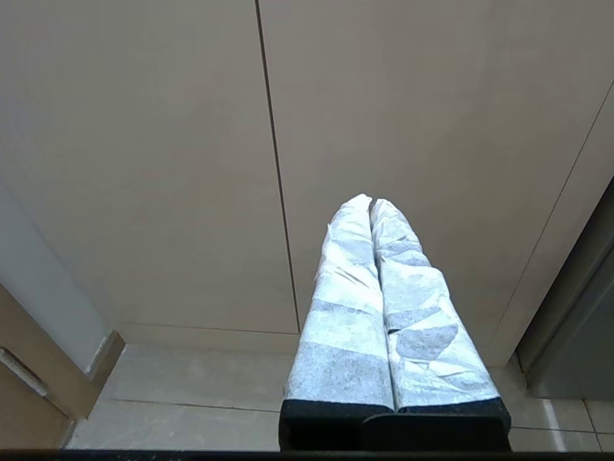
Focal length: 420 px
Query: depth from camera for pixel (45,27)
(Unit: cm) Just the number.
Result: 53.9
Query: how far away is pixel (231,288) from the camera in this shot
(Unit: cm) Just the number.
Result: 90.7
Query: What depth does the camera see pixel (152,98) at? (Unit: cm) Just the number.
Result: 59.7
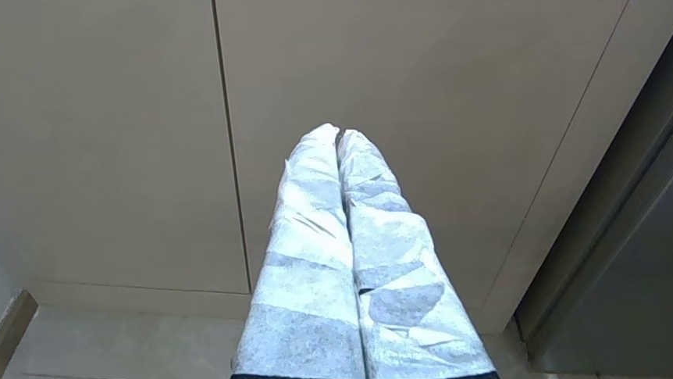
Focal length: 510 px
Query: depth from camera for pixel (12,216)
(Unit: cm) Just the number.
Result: 82.4
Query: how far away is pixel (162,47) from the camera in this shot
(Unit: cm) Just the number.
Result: 59.3
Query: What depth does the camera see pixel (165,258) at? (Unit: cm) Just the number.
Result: 92.2
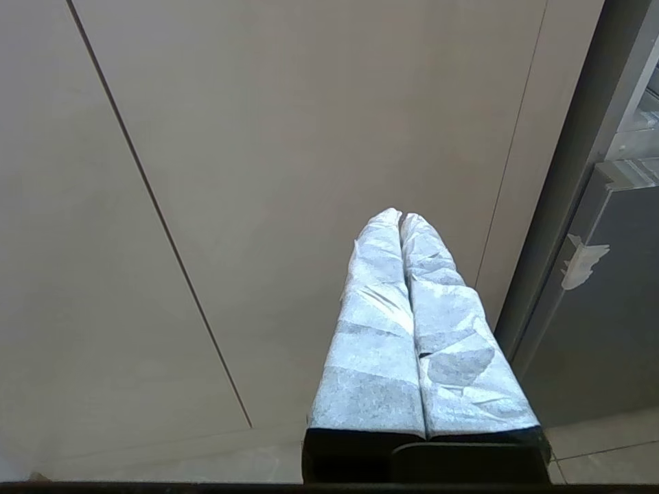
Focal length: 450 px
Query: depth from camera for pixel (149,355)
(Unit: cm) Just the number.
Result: 77.3
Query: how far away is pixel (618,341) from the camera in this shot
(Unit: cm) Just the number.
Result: 78.9
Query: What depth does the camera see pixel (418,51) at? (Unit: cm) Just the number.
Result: 45.4
